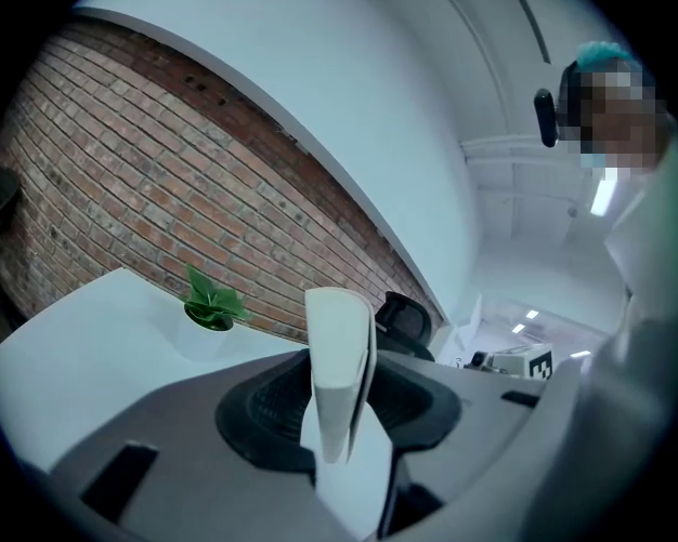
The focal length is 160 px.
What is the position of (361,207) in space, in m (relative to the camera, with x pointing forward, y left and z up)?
(0.781, -0.111, 0.320)

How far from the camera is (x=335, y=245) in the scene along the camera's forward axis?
81.1cm

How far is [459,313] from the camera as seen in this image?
6.869 ft

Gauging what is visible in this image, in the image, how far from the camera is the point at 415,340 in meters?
0.570

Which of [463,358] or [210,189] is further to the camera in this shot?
[463,358]

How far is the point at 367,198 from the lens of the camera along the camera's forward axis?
27.08 inches

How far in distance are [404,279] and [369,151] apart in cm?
95.2

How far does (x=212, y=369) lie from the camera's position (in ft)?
0.855

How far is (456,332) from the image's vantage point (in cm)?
225.2

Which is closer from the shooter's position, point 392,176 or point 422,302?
point 392,176

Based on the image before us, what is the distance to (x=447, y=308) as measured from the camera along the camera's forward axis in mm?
1784

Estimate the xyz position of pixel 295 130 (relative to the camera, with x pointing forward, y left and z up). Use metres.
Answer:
(0.484, 0.162, 0.524)

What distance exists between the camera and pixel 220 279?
54.8 cm

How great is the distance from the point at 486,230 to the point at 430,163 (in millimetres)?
2371

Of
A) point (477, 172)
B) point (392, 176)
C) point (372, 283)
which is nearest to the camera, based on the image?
point (392, 176)

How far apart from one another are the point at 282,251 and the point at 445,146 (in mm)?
1487

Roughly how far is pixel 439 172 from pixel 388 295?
1023mm
